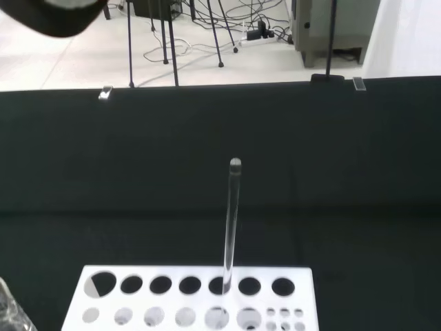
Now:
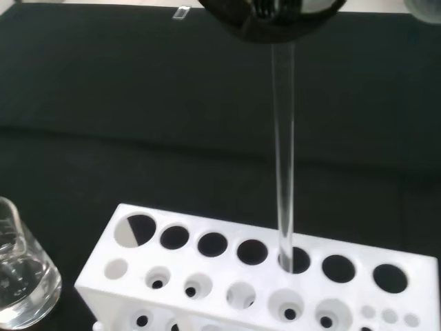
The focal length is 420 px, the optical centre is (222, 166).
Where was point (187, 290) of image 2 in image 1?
[146, 321]
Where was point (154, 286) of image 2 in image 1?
[120, 322]
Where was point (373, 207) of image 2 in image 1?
[276, 238]
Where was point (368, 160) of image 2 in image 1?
[269, 202]
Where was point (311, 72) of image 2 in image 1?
[220, 136]
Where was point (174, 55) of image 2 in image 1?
[105, 131]
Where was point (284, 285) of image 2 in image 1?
[214, 304]
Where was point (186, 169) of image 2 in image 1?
[129, 228]
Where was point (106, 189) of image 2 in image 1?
[63, 256]
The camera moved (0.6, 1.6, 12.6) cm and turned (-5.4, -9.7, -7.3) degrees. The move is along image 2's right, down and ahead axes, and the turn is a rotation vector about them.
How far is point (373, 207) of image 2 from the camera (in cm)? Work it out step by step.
In image 1: (276, 238)
Lens distortion: small
With the camera's turn undone = (276, 238) rotated by (5.4, 9.7, 7.3) degrees = (342, 211)
Parallax in x = 342 - 373 = -31 px
Pixels from centre = 342 - 222 = 120 px
Depth = (focal length · move right - pixels from centre · move ahead) / parallax = (420 · 0.6 - 120 · 12.6) / (-31) = (252 - 1512) / (-31) = -1260 / (-31) = 40.6 cm
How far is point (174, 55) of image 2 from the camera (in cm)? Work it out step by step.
In image 1: (105, 131)
Lens distortion: small
With the camera's turn undone = (105, 131) rotated by (5.4, 9.7, 7.3) degrees = (185, 82)
Parallax in y = 82 - 55 = 27 px
Pixels from centre = 82 - 166 = -84 px
Depth = (focal length · move down - pixels from centre · move ahead) / parallax = (420 · 1.6 - (-84) · 12.6) / 27 = (672 - (-1058.4)) / 27 = 1730.4 / 27 = 64.1 cm
